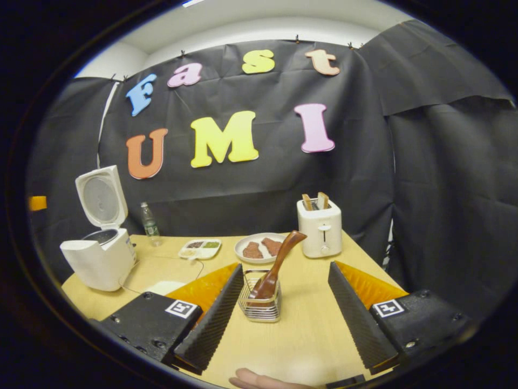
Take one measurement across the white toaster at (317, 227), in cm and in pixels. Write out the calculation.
Actual size ≈ 13.1 cm
Opposite edges: (298, 229), (341, 226)
Apparent size = √((341 − 298)² + (229 − 226)²) = 43 px
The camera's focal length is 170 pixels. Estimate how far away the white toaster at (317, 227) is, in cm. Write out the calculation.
Distance = focal length × actual size / apparent size = 170 × 13.1 / 43 = 51.8 cm
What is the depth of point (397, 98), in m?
0.631
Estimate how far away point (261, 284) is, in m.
0.290
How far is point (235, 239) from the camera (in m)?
0.712
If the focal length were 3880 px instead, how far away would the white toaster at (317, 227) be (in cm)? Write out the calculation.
Distance = focal length × actual size / apparent size = 3880 × 13.1 / 43 = 1182.0 cm
